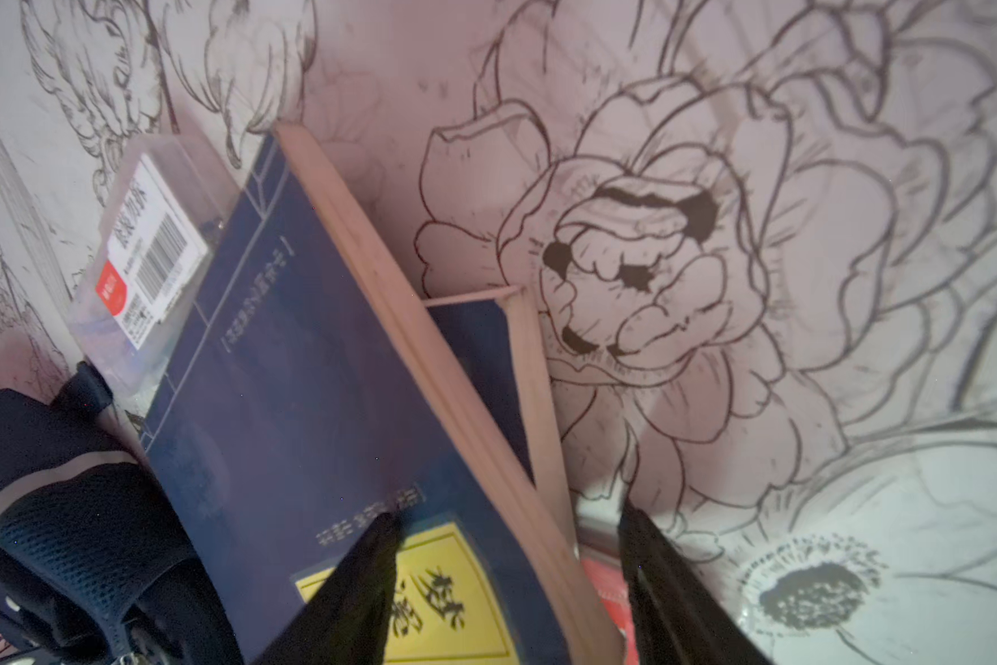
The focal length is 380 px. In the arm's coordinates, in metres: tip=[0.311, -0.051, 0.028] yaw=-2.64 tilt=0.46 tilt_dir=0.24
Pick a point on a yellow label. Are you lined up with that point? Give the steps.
Yellow label: at (447, 623)
Going straight down, the gripper lands at: (505, 535)
Gap right in the picture ≈ -0.008 m
Gap up in the picture ≈ -0.015 m
Picture right, in the arm's axes = (cos(yaw), sin(yaw)) = (cos(-2.64), sin(-2.64)) = (-0.877, -0.481)
Picture up, in the arm's axes = (-sin(yaw), cos(yaw)) = (0.481, -0.877)
Move = gap right * picture right + gap up * picture up = -0.008 * (-0.877, -0.481) + (-0.015) * (0.481, -0.877) = (0.000, 0.017) m
Target = tip + move = (0.311, -0.051) + (0.000, 0.017) = (0.311, -0.034) m
Length of the move = sqrt(0.000^2 + 0.017^2) = 0.017 m
Lined up (within 0.02 m)? 0.017 < 0.02, so yes
